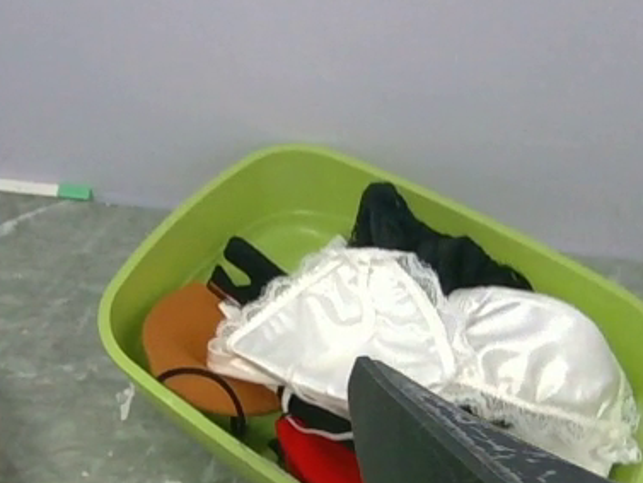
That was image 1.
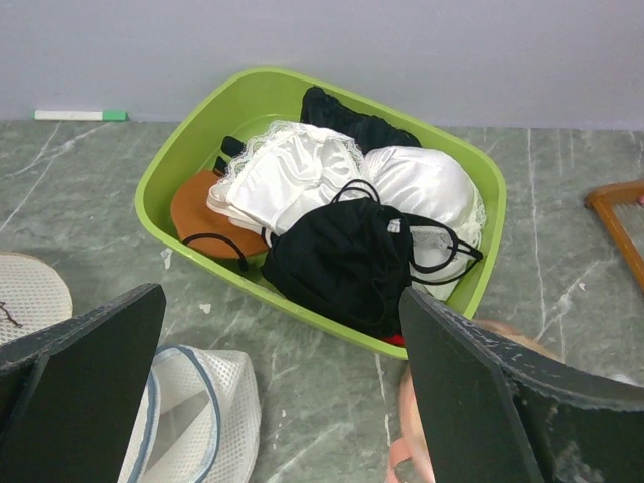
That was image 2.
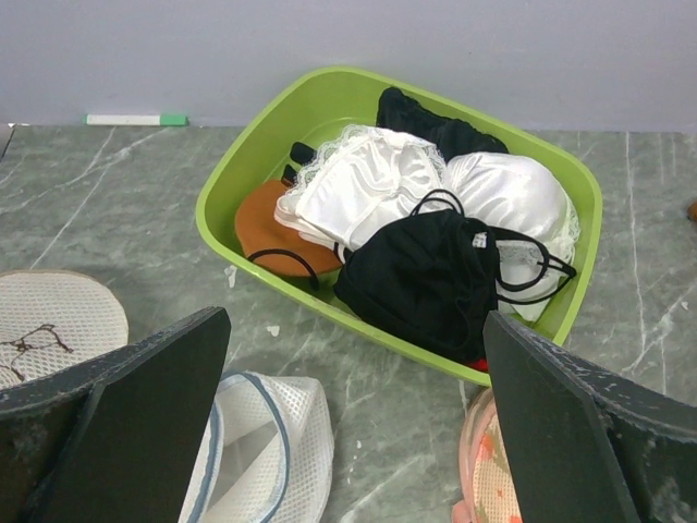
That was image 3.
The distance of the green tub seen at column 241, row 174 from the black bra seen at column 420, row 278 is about 8 in.
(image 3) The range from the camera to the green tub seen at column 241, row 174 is 19 in.
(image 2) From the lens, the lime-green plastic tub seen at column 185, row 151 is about 19 in away.
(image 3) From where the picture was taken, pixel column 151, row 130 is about 23 in away.
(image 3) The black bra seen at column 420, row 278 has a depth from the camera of 16 in.
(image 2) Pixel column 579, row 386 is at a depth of 3 in.
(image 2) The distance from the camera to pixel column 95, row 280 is 18 in.
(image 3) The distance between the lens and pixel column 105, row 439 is 3 in.
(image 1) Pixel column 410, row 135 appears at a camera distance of 25 in.
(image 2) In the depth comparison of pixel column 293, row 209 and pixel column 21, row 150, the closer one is pixel column 293, row 209.
